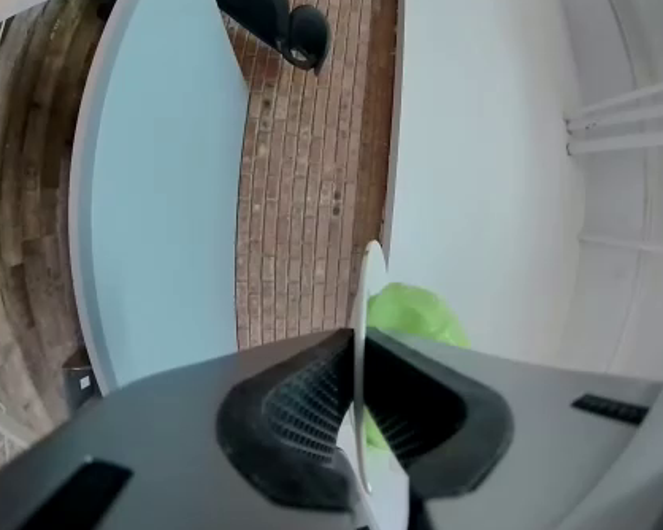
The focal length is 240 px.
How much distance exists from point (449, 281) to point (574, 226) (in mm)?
1196

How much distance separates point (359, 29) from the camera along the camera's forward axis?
79.4cm

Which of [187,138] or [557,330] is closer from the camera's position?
[187,138]

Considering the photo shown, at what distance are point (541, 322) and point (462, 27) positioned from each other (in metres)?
1.940

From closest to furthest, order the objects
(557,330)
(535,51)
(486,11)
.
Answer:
1. (486,11)
2. (535,51)
3. (557,330)

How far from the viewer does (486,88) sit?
2.754ft

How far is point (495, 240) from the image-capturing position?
1.071 metres

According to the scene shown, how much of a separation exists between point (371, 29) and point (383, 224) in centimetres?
99.3

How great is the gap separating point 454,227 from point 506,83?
0.893 m

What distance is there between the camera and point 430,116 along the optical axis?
0.848m

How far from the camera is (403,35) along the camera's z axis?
0.724 metres

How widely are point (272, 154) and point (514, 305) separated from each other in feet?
5.142

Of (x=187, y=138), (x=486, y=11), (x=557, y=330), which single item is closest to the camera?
(x=187, y=138)

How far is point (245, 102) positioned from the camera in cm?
79.2

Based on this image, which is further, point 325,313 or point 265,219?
point 325,313

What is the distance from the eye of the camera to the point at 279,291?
3.562ft

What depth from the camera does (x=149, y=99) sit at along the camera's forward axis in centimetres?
26.4

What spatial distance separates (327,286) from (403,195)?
53.2 centimetres

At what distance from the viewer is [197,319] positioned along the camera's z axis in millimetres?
626

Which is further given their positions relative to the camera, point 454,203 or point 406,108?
point 454,203

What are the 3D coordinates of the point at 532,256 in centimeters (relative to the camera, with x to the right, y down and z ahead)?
(119.0, -0.1, 115.6)

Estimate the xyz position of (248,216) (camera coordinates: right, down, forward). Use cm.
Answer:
(-35.5, -19.6, 97.6)

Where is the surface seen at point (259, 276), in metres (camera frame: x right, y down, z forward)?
(-0.317, 0.057, 1.053)
